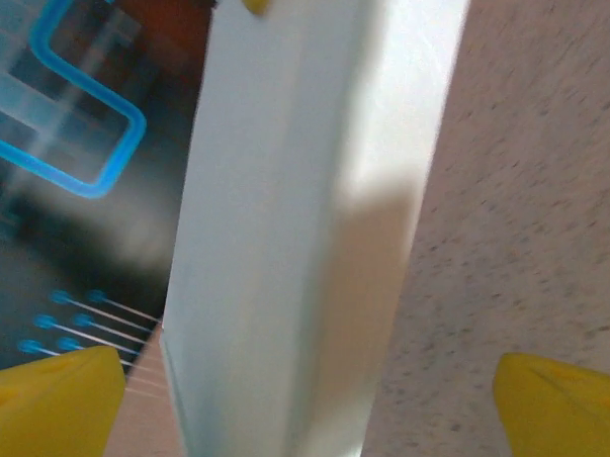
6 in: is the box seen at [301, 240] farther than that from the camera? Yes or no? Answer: no
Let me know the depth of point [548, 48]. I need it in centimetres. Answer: approx. 24.1 cm
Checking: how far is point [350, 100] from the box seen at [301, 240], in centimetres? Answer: approx. 2.7 cm
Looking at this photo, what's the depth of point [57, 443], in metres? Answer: approx. 0.071 m
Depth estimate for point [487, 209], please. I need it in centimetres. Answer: approx. 22.0 cm
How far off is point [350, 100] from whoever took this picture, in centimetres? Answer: approx. 6.6 cm
